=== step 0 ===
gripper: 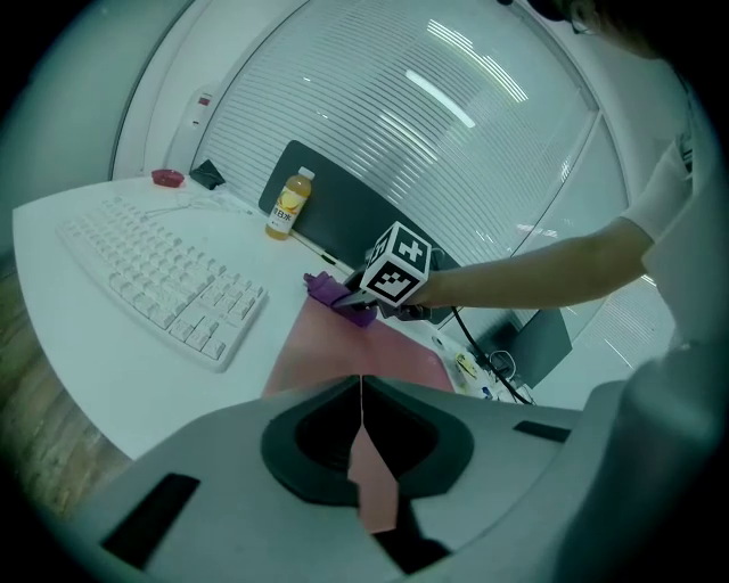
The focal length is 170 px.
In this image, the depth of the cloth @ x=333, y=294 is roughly 326 millimeters.
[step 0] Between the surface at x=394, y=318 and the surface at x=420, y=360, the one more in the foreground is the surface at x=420, y=360.
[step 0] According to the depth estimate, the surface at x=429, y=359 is 454 millimeters from the camera.
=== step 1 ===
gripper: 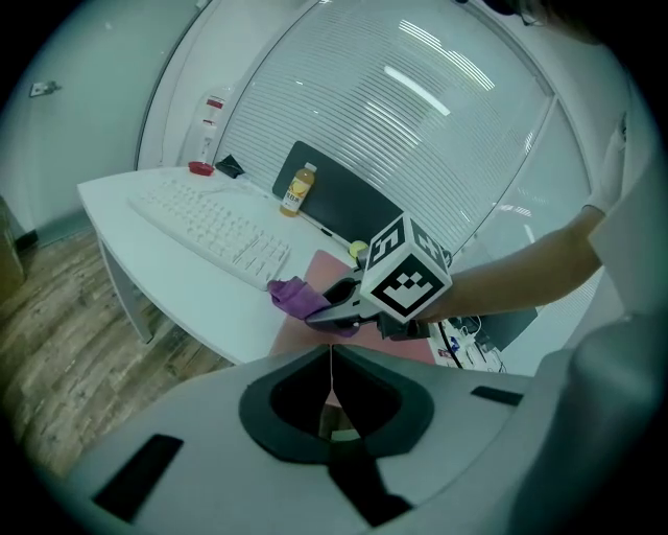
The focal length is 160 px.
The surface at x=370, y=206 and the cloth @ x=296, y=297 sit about 502 millimeters from each other.
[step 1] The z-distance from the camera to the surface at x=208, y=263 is 222 millimeters.
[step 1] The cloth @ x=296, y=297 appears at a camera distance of 219 millimeters.
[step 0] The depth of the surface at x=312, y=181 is 436 millimeters.
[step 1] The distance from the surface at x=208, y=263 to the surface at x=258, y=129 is 654 millimeters.
